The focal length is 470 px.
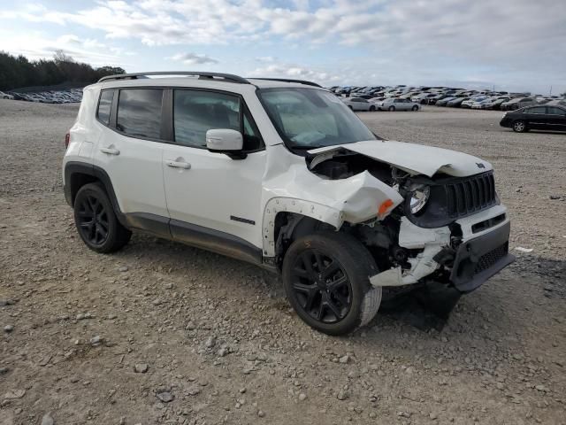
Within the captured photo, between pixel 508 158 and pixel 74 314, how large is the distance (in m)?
12.3

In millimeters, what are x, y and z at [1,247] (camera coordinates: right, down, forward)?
(-3199, 397, 5305)

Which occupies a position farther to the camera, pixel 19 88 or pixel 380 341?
pixel 19 88

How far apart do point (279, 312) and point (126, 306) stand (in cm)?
134

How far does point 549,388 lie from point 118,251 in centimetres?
432

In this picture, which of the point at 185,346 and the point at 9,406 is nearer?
the point at 9,406

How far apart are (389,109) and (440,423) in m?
41.0

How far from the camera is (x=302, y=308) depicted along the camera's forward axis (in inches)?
146

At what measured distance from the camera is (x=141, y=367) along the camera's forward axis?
323 cm

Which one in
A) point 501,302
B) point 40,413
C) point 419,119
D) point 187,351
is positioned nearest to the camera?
point 40,413

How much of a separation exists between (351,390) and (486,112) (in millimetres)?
42842

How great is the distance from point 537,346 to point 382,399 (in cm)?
143

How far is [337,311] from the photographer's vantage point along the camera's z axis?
351 centimetres

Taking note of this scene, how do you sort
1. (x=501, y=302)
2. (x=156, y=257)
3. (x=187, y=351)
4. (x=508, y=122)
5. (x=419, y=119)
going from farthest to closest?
(x=419, y=119)
(x=508, y=122)
(x=156, y=257)
(x=501, y=302)
(x=187, y=351)

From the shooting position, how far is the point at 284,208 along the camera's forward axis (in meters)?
3.55

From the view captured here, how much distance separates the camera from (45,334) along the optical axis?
142 inches

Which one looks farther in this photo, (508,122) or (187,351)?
(508,122)

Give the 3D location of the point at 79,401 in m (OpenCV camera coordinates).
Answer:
(-1.26, 1.17, 2.88)

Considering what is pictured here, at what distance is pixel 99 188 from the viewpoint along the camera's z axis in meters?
5.11

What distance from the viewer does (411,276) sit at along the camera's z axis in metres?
3.20

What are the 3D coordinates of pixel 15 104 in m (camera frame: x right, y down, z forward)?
(-17.85, -7.23, 31.16)

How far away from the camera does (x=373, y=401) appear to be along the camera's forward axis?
9.70 ft

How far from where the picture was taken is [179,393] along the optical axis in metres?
2.98
